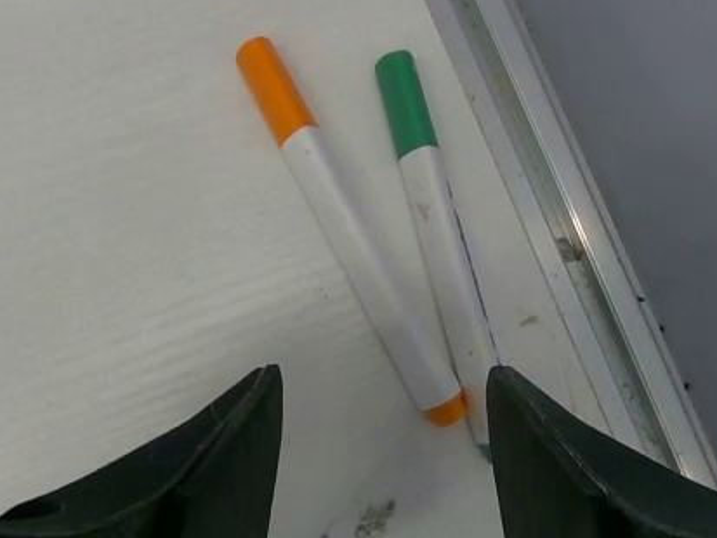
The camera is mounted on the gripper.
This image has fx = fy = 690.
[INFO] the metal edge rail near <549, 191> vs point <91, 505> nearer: Point <91, 505>.
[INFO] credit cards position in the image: Not found.
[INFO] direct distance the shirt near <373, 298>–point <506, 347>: No shirt in this image.
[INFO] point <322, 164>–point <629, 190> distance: 4.1 inches.
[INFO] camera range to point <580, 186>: 9.2 inches.
